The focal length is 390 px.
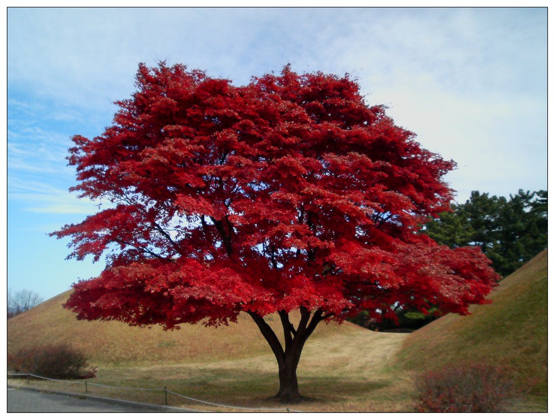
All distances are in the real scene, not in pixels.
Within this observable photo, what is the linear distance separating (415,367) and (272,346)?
13.0m

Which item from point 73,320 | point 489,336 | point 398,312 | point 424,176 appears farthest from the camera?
point 398,312

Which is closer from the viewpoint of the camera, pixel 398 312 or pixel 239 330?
pixel 239 330

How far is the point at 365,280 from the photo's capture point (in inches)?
524

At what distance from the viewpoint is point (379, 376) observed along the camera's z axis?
22891 mm

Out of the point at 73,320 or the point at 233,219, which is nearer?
the point at 233,219

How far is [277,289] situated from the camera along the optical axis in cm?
1168

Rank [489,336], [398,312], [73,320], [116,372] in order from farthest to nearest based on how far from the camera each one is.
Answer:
[398,312]
[73,320]
[116,372]
[489,336]

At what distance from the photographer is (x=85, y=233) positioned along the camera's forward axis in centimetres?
1191

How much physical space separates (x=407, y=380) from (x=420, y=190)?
1257 cm

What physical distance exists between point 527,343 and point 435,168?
10.3 m

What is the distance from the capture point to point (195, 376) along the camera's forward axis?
24406 mm

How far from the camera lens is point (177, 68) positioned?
45.2 ft

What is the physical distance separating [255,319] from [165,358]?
19710 mm

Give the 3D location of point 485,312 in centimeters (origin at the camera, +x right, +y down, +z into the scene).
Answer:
(1340, 659, 2480)

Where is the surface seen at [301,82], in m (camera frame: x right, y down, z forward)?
(0.92, -4.84, 14.64)

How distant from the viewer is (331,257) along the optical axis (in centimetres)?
1122

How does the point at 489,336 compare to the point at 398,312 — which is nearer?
the point at 489,336

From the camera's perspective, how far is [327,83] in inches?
546

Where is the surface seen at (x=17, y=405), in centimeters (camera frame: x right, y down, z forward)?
(-894, 671, 1327)

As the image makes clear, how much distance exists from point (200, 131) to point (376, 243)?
6905mm

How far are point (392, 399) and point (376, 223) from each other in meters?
7.74

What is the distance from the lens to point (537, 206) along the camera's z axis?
42938 mm
